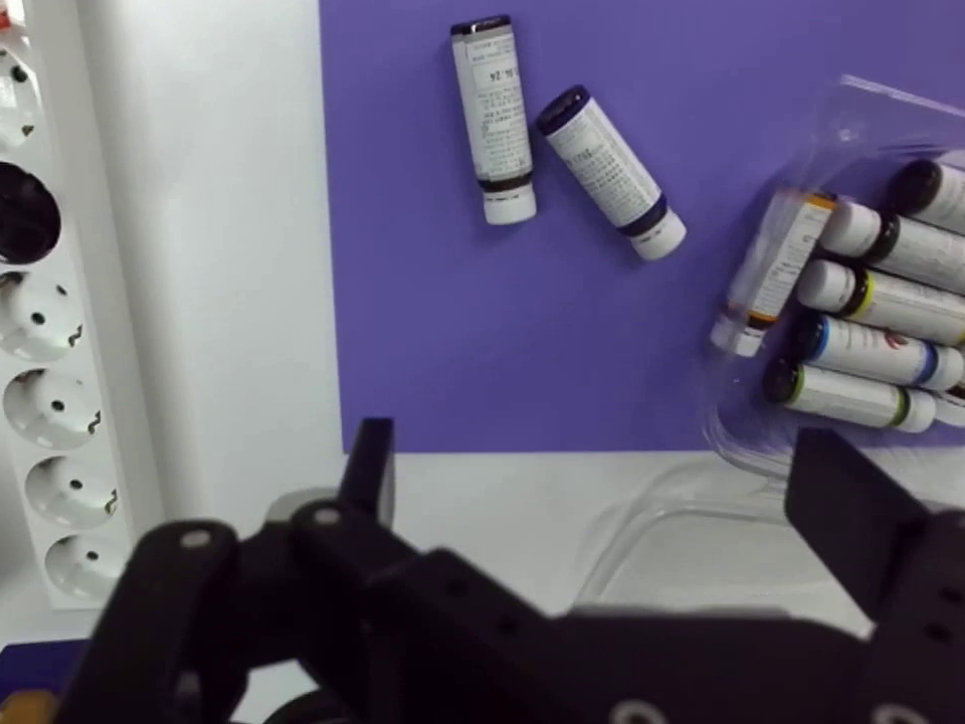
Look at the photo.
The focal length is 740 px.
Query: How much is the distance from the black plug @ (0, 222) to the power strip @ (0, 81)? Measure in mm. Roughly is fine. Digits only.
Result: 51
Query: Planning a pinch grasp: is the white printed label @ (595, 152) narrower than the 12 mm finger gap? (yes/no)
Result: no
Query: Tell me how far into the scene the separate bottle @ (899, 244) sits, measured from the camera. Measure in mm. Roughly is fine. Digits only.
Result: 315
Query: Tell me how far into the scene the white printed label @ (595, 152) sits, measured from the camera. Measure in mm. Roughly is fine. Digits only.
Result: 297
